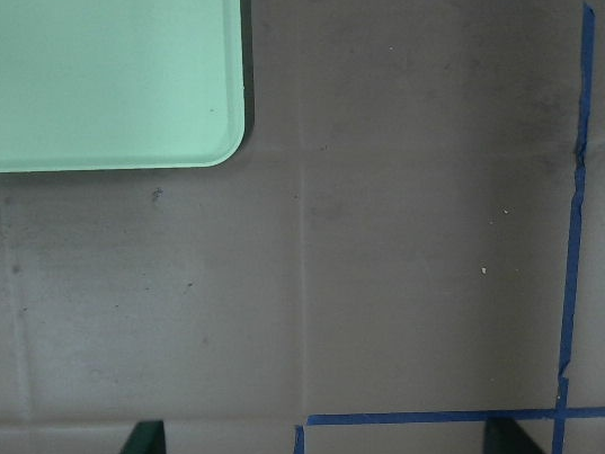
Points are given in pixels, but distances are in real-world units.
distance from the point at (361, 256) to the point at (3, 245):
11.8 inches
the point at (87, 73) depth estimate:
16.2 inches
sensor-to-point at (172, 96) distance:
16.5 inches
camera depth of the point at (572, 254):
17.9 inches
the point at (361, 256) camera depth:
17.5 inches
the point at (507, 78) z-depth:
16.9 inches
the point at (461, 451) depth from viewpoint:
18.8 inches
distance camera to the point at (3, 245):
16.9 inches
